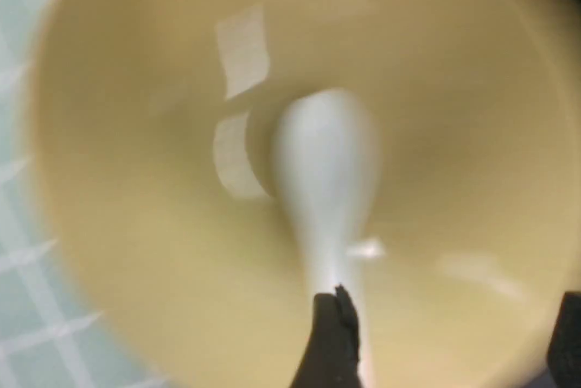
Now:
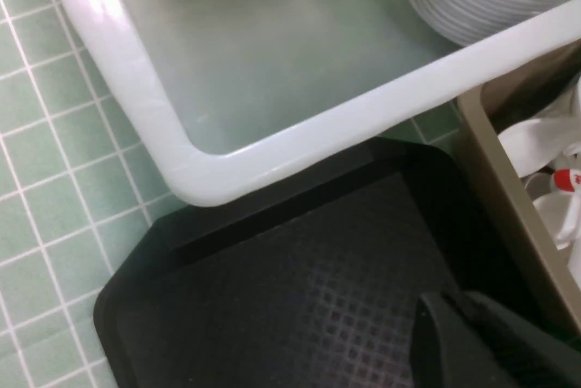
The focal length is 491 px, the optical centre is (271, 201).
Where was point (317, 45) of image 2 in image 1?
out of view
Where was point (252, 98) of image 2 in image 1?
out of view
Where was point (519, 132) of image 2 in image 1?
out of view
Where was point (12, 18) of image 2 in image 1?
out of view
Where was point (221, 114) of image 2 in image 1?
out of view
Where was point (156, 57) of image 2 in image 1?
out of view
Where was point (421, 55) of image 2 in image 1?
out of view
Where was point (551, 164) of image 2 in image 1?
out of view
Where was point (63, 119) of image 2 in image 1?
out of view
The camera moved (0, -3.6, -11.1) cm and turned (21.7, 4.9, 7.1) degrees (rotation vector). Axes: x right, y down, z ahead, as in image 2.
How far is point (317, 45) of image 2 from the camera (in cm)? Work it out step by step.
Match in image 1: out of view, so can't triangulate
Depth by eye ≈ 42.6 cm
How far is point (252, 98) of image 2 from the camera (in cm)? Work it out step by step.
Match in image 1: out of view, so can't triangulate
Depth by eye ≈ 41.0 cm
